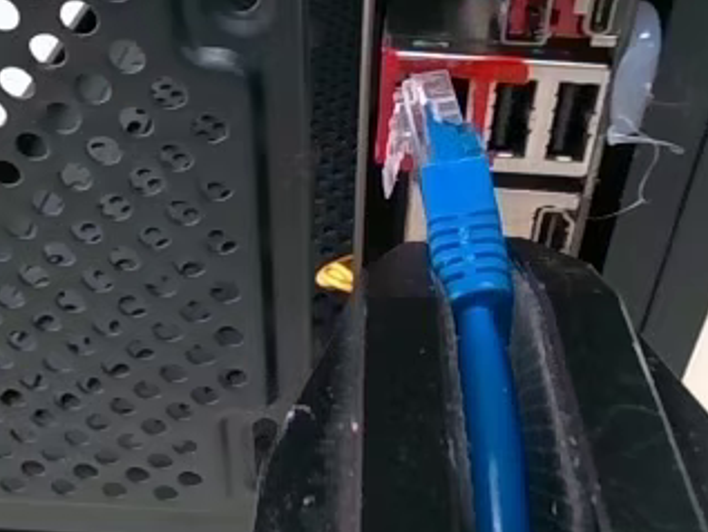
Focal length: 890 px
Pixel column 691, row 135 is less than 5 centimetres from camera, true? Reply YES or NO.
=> NO
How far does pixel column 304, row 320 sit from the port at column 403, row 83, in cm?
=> Close to 5.3 centimetres.
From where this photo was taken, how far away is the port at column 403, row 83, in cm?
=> Roughly 12.5 centimetres.
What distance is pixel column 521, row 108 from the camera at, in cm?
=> About 13.0 centimetres from the camera.
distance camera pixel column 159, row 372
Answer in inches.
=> It's roughly 6.7 inches from the lens.
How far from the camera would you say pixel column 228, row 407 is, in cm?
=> Around 17.7 centimetres.
